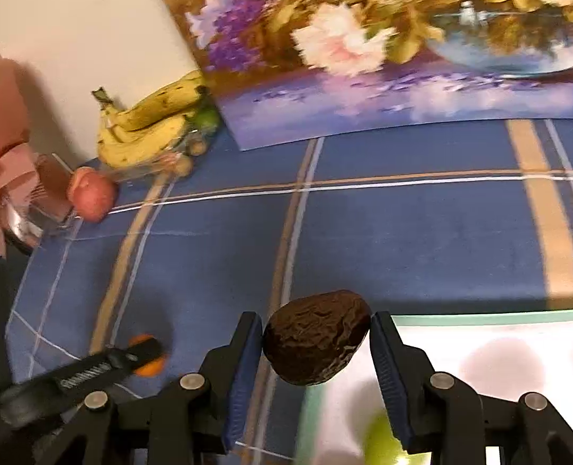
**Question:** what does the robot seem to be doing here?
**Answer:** it seems to be using its gripper to pick up or move a dark brown, roundish item near a green-rimmed container.

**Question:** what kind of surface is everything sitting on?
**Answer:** it's a table covered with a dark blue cloth that has tan and white stripes in a plaid pattern.

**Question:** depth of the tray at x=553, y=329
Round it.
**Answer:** 15 cm

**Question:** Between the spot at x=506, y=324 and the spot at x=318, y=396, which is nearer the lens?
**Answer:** The spot at x=506, y=324

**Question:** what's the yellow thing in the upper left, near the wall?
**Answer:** it's a bunch of bananas.

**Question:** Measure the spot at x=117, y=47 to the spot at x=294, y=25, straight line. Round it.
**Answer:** 29 cm

